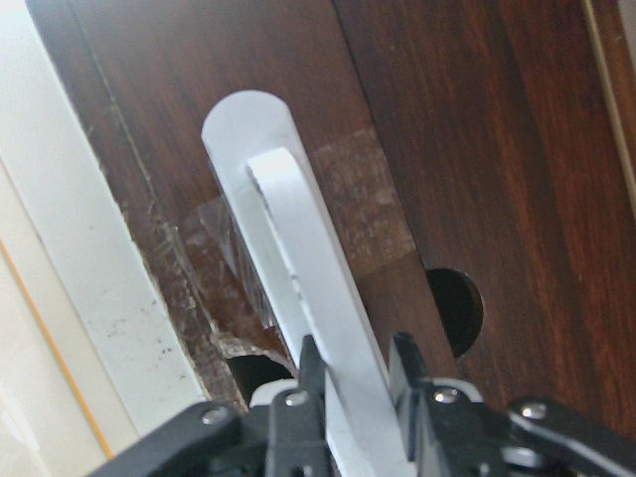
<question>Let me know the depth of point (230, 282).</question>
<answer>About 16.0 centimetres</answer>
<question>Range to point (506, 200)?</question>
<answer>About 18.2 centimetres</answer>
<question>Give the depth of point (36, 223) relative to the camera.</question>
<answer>About 15.3 centimetres</answer>
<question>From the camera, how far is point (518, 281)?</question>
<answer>About 18.7 centimetres</answer>
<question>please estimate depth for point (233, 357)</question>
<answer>About 16.5 centimetres</answer>
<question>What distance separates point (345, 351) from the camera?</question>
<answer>About 13.8 centimetres</answer>
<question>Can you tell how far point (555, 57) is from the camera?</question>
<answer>About 18.0 centimetres</answer>
